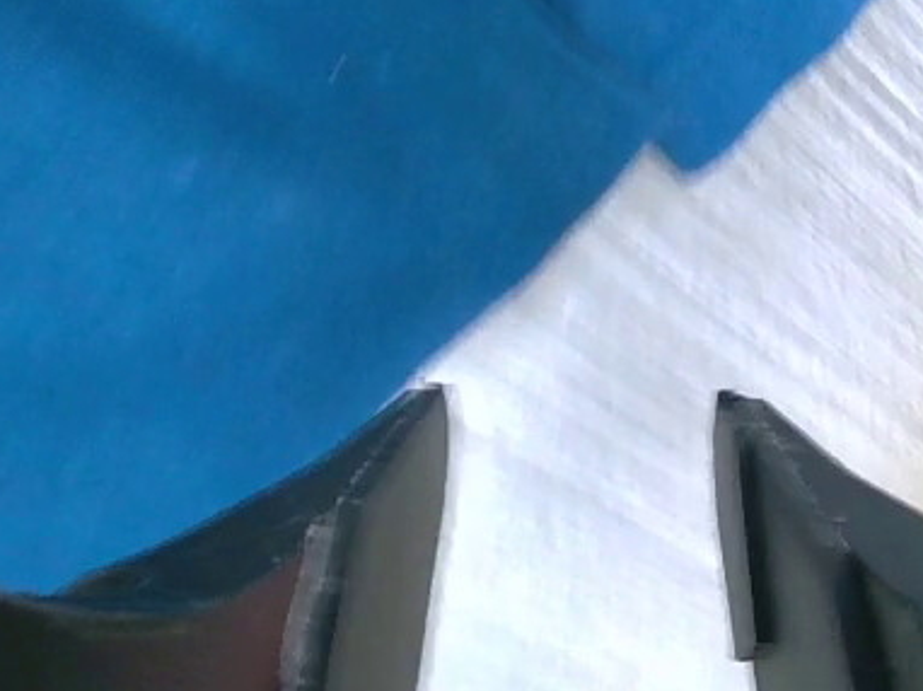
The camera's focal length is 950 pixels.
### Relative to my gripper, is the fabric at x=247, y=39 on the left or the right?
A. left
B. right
A

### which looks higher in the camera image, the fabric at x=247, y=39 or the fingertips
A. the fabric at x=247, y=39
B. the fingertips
A

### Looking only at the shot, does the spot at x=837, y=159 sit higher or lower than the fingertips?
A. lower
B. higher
B

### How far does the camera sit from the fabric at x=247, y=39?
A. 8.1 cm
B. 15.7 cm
B

